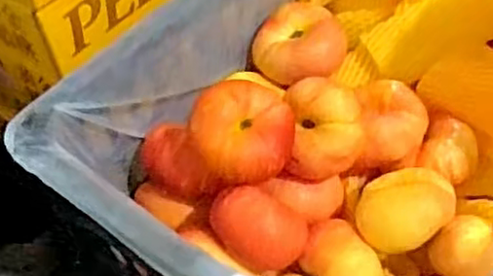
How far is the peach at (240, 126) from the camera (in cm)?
49.7
